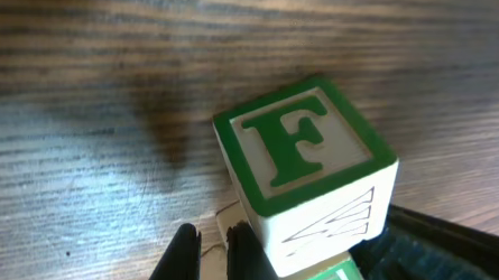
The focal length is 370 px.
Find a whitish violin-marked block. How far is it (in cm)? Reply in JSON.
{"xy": [311, 161], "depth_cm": 7.5}
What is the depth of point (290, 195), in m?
0.07
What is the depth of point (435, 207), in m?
0.17
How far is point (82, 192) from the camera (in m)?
0.09
